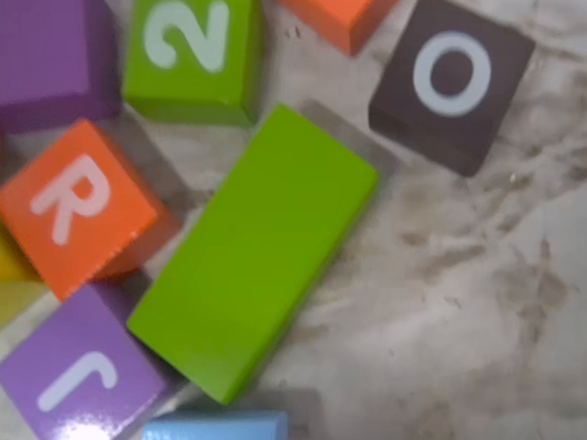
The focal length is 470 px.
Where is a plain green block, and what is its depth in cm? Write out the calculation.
Position in the image: (220, 304)
Edges: (177, 368), (334, 140)
Apparent size = √((334 − 177)² + (368 − 140)²) = 277 px
True size ≈ 5.9 cm
Distance from the camera = focal length × true size / apparent size = 470 × 5.9 / 277 = 10.0 cm
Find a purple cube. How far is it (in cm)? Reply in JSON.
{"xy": [36, 25], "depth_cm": 11.2}
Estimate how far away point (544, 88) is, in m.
0.120
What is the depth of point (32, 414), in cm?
10.2
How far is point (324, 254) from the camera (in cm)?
10.3
